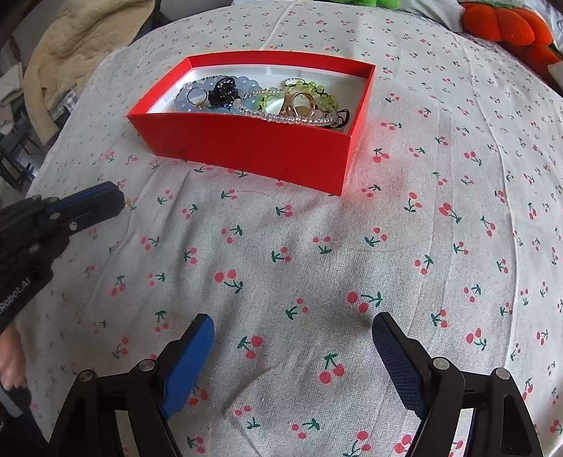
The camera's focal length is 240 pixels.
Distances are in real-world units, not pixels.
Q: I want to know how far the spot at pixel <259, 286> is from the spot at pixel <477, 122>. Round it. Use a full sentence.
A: The distance from the spot at pixel <259, 286> to the spot at pixel <477, 122> is 27 cm.
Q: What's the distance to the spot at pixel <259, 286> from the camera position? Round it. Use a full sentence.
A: From where the picture was taken, the spot at pixel <259, 286> is about 13 cm away.
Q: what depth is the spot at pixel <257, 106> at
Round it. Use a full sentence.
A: The spot at pixel <257, 106> is at a depth of 15 cm.
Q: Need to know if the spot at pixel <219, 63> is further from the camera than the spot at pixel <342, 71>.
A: Yep.
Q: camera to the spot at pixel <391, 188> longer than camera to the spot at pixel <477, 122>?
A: Nope.
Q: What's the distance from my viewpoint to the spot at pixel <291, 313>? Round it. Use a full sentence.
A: By my estimate, the spot at pixel <291, 313> is 12 cm from the camera.
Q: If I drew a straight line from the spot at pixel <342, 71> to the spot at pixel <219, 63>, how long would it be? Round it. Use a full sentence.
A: The Euclidean distance from the spot at pixel <342, 71> to the spot at pixel <219, 63> measures 11 cm.
